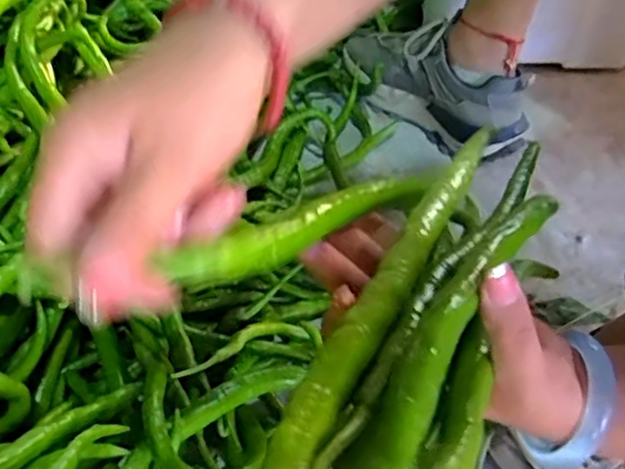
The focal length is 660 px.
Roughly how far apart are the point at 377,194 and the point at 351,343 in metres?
0.098

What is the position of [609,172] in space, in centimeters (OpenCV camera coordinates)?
(30.9, -6.5, 69.6)

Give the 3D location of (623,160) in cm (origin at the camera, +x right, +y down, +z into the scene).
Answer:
(32.9, -7.8, 70.8)

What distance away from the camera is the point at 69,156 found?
7.81 inches

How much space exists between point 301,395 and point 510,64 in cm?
51.3

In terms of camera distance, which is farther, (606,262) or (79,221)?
(606,262)

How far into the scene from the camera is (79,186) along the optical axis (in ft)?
0.650

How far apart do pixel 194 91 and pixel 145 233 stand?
0.160ft

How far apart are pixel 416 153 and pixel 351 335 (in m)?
0.499

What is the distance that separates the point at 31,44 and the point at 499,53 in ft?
1.396

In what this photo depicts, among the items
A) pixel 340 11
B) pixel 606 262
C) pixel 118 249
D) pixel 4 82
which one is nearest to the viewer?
pixel 118 249

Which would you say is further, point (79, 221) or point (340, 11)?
point (340, 11)

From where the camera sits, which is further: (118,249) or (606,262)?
(606,262)

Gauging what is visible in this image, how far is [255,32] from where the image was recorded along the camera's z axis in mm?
218

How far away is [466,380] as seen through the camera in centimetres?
25.3

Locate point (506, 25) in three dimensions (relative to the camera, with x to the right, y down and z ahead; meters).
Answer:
(0.183, -0.197, 0.625)

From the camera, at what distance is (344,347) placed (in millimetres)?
234

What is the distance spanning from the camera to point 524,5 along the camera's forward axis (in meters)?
0.618

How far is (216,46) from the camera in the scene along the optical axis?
0.705ft

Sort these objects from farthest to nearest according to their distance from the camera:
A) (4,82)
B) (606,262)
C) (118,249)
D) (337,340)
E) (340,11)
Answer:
(606,262) → (4,82) → (340,11) → (337,340) → (118,249)

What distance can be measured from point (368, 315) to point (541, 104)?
1.942ft

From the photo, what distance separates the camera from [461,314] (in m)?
0.242

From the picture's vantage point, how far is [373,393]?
0.227m
